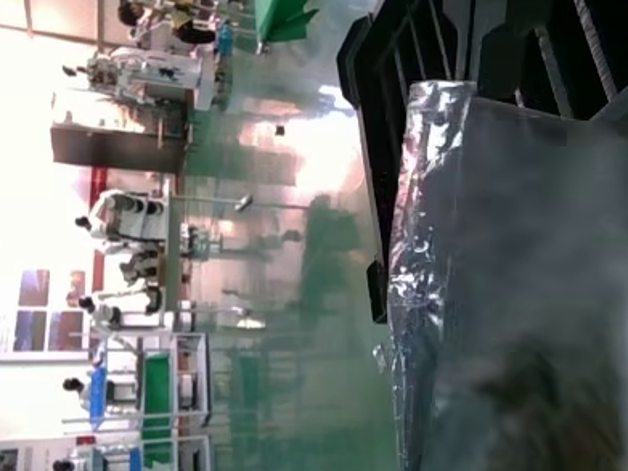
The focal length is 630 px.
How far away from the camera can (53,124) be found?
23.074ft

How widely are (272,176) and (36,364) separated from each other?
12.440ft

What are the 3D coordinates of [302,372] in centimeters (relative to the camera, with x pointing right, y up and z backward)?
(-6.5, -85.9, -395.7)

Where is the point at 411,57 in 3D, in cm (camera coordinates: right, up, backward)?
(10.0, 18.0, -64.3)

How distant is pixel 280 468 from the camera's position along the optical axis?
4247mm

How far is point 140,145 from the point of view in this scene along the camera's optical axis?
7281 millimetres

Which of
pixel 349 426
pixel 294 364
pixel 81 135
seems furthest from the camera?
pixel 81 135

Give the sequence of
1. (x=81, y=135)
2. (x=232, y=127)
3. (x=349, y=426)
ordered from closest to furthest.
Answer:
(x=349, y=426), (x=232, y=127), (x=81, y=135)

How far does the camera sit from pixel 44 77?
25.145ft

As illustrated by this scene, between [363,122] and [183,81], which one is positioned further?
[183,81]

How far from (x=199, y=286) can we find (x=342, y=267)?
4.031 meters

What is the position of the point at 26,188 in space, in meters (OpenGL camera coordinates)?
(-3.178, 0.508, -7.414)

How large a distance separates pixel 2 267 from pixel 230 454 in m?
3.390

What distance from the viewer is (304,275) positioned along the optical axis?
401.5 cm

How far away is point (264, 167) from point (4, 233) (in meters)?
3.731

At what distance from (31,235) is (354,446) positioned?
535.0 cm

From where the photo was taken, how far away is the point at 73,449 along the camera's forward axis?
6.651 metres

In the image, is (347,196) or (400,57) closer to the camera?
(400,57)

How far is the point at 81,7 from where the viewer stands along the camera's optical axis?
692.7cm

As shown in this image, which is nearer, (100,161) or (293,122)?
(293,122)

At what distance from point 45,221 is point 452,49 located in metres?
7.425

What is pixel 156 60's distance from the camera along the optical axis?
238.67 inches

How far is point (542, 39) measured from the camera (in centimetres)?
44.4
